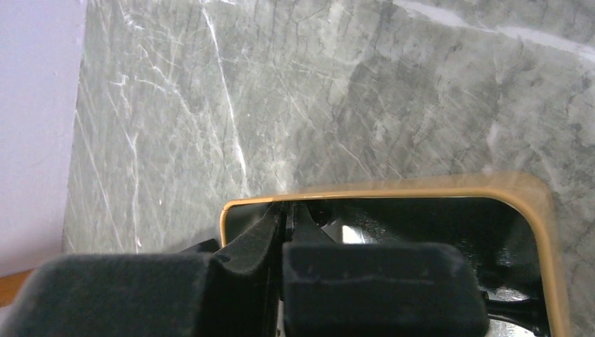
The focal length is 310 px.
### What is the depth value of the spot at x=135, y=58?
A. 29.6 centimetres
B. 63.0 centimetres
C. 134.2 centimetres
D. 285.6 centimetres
A

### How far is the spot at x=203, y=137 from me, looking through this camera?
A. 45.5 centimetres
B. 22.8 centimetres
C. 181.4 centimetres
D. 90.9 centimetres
B

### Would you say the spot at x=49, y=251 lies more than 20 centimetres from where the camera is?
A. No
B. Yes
B

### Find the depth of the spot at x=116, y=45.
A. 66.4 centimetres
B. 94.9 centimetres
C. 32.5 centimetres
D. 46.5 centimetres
C

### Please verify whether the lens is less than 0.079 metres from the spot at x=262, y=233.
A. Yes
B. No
B

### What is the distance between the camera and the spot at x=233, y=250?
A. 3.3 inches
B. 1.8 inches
A

